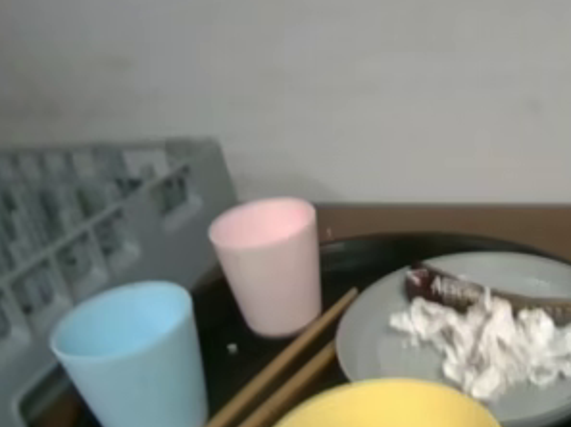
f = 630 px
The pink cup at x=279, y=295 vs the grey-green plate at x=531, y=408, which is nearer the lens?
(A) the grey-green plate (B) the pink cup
(A)
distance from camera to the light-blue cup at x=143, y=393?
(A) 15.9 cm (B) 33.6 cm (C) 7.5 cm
(B)
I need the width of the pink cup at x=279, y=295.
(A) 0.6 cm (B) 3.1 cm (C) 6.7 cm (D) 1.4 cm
(C)
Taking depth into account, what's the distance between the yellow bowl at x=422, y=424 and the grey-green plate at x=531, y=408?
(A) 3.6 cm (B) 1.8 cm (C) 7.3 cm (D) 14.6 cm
(C)
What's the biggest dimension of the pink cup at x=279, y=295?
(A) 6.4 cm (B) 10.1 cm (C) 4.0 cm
(B)
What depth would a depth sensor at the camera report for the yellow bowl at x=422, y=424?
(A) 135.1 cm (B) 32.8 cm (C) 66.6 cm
(B)
